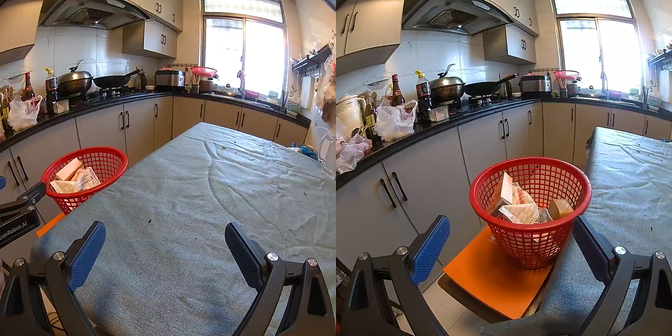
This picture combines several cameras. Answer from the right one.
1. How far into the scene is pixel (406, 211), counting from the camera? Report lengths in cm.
55.0
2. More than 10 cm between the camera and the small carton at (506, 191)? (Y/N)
Y
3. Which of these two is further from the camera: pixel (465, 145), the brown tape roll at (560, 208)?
pixel (465, 145)
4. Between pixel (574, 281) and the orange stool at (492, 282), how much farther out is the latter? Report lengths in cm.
15.6
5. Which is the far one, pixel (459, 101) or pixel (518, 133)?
pixel (518, 133)
